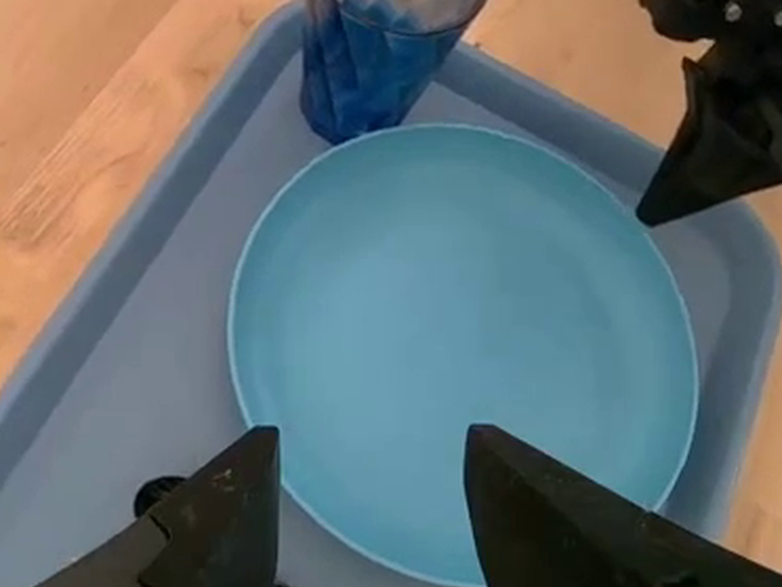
the plate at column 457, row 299 left/right of gripper - Right
the tray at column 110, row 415 L/R of the jaws - Left
the cup fingertip range - 26 centimeters
distance camera to the plate - 38 centimeters
